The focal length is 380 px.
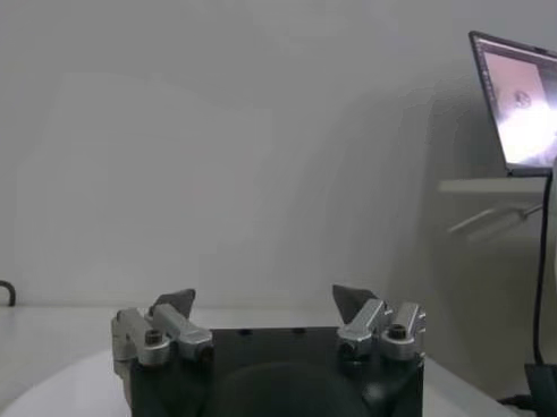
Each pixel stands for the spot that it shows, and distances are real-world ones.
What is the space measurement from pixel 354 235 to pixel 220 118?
0.285 m

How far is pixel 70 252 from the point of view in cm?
49.2

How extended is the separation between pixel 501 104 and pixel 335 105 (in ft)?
0.800

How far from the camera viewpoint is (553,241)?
0.400 metres

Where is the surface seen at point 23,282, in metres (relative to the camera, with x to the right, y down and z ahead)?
(-0.342, 0.099, 0.475)

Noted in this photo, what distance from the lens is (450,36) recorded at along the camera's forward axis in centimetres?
66.8

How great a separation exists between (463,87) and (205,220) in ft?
1.671

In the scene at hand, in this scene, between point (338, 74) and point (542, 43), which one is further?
point (542, 43)

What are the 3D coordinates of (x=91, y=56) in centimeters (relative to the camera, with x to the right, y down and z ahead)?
(-25.1, -20.4, 48.6)

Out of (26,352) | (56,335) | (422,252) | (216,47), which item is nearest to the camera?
(26,352)

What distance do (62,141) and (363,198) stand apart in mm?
458

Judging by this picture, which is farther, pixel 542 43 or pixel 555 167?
pixel 542 43

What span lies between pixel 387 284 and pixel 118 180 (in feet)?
1.523

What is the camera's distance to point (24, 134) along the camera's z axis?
0.467m

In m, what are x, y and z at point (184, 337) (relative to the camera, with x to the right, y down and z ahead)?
(-0.037, 0.051, 0.144)

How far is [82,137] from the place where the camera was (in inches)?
19.26

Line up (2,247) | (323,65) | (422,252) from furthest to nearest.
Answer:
(422,252) > (323,65) > (2,247)

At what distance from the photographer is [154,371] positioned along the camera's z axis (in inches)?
5.20

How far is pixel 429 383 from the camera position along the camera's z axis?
1.259ft

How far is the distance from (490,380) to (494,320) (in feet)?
0.382

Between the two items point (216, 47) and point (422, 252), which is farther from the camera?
point (422, 252)

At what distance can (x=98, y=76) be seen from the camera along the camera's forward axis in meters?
0.491

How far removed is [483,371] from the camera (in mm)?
721
